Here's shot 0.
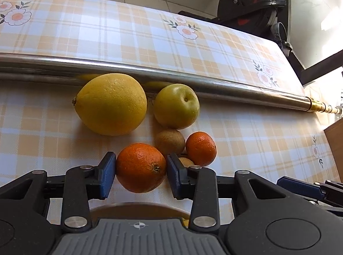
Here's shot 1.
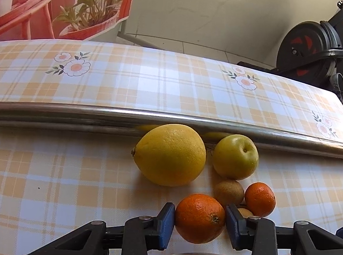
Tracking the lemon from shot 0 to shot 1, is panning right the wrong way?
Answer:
No
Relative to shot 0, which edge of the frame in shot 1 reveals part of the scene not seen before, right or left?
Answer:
Left
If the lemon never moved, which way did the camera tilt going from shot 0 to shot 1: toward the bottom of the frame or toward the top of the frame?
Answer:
Toward the top of the frame
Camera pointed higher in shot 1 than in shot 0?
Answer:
Yes
